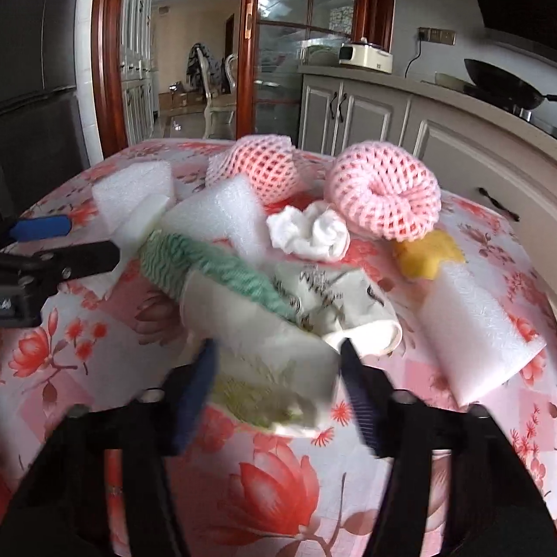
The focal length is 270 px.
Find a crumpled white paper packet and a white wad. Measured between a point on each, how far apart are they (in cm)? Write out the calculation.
Crumpled white paper packet: at (270, 362), depth ≈ 11.1 cm
White wad: at (310, 231), depth ≈ 20.8 cm
Difference across the image ≈ 7.8 cm
Depth difference = 20.8 - 11.1 = 9.7 cm
Distance = √(difference across the image² + depth difference²) = √(7.8² + 9.7²) = 12.4 cm
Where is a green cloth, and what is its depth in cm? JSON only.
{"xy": [214, 265], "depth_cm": 14.5}
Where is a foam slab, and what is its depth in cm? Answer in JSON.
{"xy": [475, 331], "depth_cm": 12.6}
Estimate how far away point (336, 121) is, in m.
0.976
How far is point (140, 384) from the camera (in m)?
0.142
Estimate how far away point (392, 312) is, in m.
0.140
